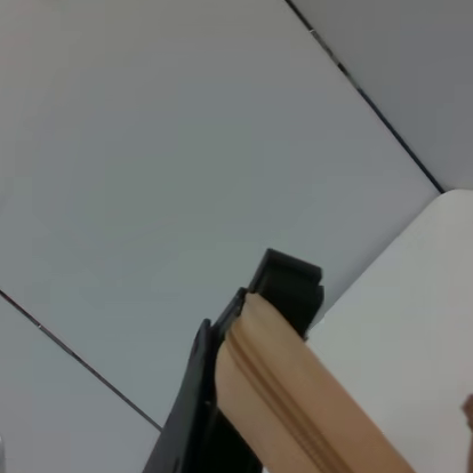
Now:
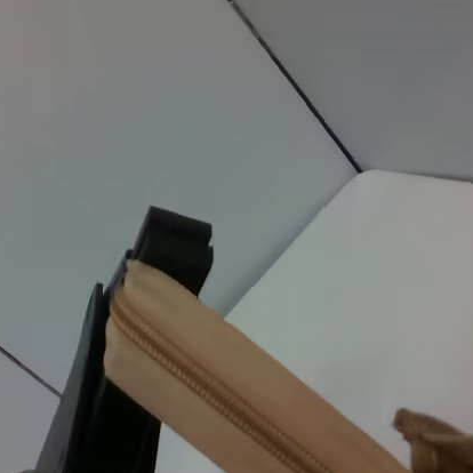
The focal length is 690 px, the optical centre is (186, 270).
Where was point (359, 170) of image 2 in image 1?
[441, 191]
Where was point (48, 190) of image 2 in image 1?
[131, 210]
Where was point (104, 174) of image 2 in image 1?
[185, 195]
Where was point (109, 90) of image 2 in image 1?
[190, 115]
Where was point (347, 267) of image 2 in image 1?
[430, 286]
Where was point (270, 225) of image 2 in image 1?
[349, 247]
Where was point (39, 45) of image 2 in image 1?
[126, 73]
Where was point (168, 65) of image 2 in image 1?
[248, 90]
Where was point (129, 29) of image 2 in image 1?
[211, 56]
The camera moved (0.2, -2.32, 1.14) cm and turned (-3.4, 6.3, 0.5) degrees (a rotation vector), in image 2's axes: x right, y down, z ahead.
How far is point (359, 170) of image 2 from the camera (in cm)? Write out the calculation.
Match in image 1: (441, 191)
Lens distortion: small
With the camera's turn undone = (441, 191) rotated by (3.4, -6.3, -0.5) degrees = (359, 151)
Disparity in y = 151 - 170 = -19 px
Pixels from centre = 151 - 270 = -119 px
Depth = (focal length × move down - pixels from centre × move ahead) / disparity = (690 × (-2.32) - (-119) × 1.14) / (-19) = (-1600.8 - (-135.66)) / (-19) = -1465.14 / (-19) = 77.1 cm
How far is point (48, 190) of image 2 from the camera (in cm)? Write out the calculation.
Match in image 1: (131, 210)
Lens distortion: small
With the camera's turn undone = (131, 210) rotated by (3.4, -6.3, -0.5) degrees = (52, 168)
Disparity in y = 168 - 190 = -22 px
Pixels from centre = 168 - 270 = -102 px
Depth = (focal length × move down - pixels from centre × move ahead) / disparity = (690 × (-2.32) - (-102) × 1.14) / (-22) = (-1600.8 - (-116.28)) / (-22) = -1484.52 / (-22) = 67.5 cm
